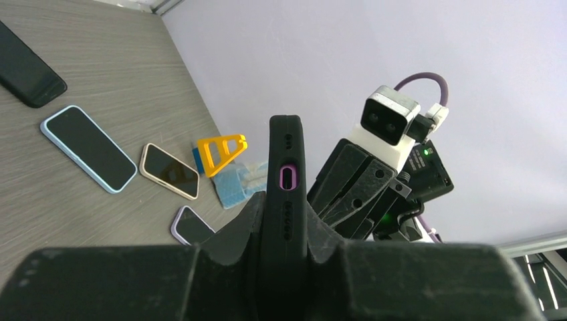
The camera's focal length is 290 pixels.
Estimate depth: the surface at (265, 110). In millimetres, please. 856 mm
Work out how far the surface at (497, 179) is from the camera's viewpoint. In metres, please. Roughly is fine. 0.77 m
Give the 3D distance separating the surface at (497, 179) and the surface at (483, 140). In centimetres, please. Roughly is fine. 12 cm
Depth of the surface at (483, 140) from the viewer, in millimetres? 747 mm
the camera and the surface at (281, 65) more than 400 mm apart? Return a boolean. true
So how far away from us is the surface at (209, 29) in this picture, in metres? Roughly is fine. 0.82 m
